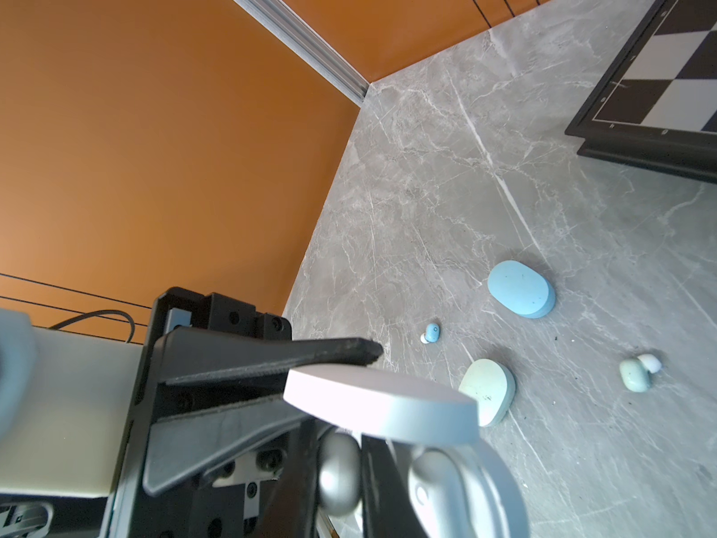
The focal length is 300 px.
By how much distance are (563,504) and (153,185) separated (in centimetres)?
71.3

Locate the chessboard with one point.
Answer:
(711,70)

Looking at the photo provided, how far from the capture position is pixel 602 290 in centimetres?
27.0

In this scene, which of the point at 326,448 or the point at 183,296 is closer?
the point at 326,448

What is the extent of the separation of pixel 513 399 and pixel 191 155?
652 millimetres

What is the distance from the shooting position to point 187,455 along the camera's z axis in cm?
9.5

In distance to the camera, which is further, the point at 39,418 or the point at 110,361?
the point at 110,361

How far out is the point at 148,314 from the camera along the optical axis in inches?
23.33

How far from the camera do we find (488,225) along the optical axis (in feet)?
1.207

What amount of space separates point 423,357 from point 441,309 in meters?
0.061

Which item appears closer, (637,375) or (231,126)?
(637,375)

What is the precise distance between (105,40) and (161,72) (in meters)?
0.086

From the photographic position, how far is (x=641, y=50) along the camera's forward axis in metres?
0.266

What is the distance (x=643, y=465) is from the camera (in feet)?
0.741

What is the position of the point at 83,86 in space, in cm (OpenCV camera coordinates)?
(-46.7, -28.9, 47.3)

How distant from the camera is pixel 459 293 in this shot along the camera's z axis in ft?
1.215

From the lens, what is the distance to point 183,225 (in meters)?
0.598

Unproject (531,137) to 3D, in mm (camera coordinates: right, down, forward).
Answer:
(199, -144, 359)

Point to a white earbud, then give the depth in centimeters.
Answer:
(339, 470), 7.4 centimeters
